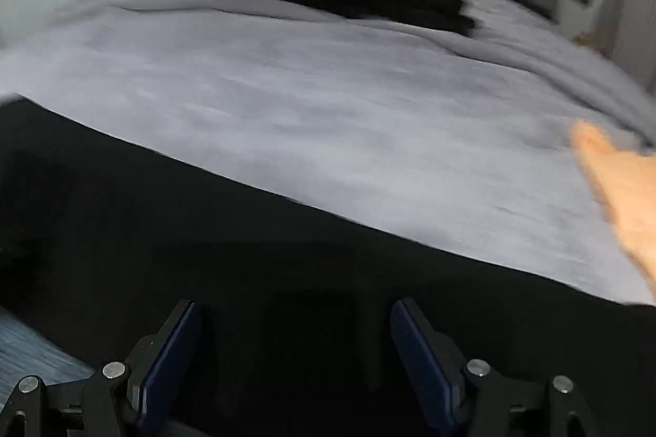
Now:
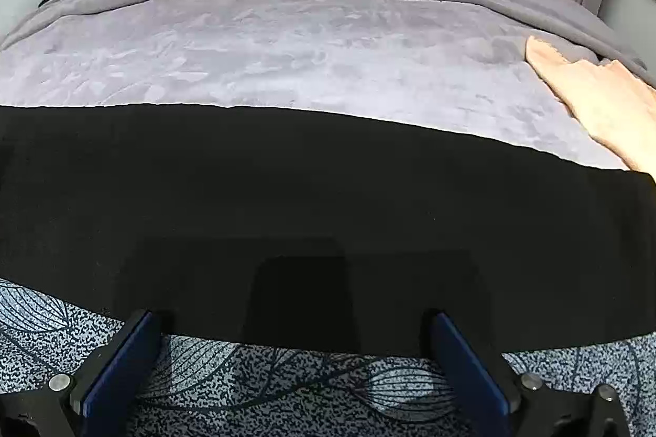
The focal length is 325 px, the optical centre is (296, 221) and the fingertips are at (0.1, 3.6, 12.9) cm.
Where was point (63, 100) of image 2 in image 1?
[83, 109]
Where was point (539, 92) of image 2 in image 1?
[578, 189]
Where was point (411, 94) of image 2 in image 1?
[444, 180]
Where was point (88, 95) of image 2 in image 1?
[108, 109]
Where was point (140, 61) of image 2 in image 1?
[170, 81]
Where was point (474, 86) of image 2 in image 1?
[512, 176]
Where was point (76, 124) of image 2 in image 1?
[83, 149]
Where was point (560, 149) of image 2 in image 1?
[587, 273]
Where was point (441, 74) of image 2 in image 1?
[481, 155]
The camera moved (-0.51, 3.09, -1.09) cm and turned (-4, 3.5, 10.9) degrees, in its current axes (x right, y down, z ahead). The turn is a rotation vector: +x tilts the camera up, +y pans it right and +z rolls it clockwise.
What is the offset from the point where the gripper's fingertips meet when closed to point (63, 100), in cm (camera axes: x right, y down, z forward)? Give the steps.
Same point in image 1: (83, 109)
Lens distortion: too large to triangulate
Estimated depth ~ 21.0 cm
Right of the camera ~ -19.9 cm
Down from the camera ~ -10.4 cm
Offset = (right, down, depth) - fingertips = (-19.9, -10.4, 21.0) - (0.1, 3.6, 12.9) = (-20.0, -14.0, 8.1) cm
If I closed now, would that point be between the fingertips? no
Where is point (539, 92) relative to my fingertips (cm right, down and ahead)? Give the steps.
Same point in image 1: (578, 189)
Lens distortion: too large to triangulate
Estimated depth ~ 20.5 cm
Right of the camera ~ 21.1 cm
Down from the camera ~ -11.1 cm
Offset = (right, down, depth) - fingertips = (21.1, -11.1, 20.5) - (0.1, 3.6, 12.9) = (21.0, -14.7, 7.6) cm
If I closed now, would that point be between the fingertips? no
